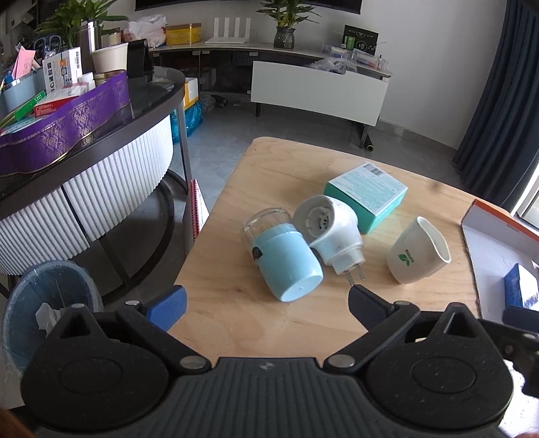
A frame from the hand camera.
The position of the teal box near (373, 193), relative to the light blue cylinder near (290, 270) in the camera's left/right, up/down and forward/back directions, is 10.4cm to the right, 7.1cm up and 9.0cm forward.
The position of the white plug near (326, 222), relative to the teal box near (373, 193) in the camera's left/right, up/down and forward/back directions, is 7.2cm to the left, 3.6cm down and 6.4cm back.
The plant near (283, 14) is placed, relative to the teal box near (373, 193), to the left in this shot.
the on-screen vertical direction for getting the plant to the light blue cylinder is down
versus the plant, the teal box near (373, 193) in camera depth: closer
